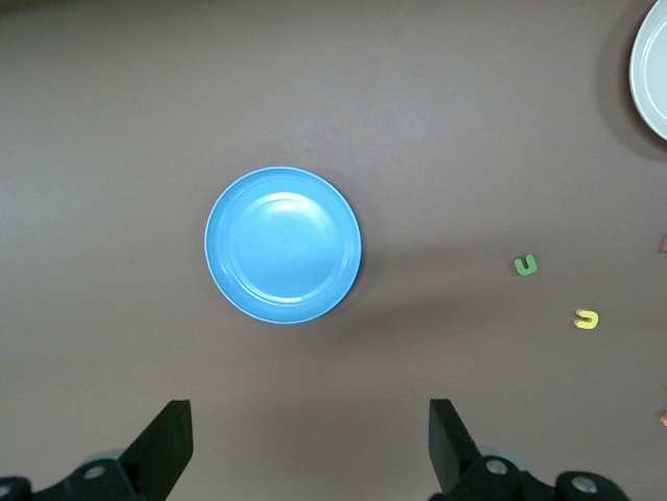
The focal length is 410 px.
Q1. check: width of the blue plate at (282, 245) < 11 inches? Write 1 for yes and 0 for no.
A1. 1

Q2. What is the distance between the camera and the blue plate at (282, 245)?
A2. approx. 524 millimeters

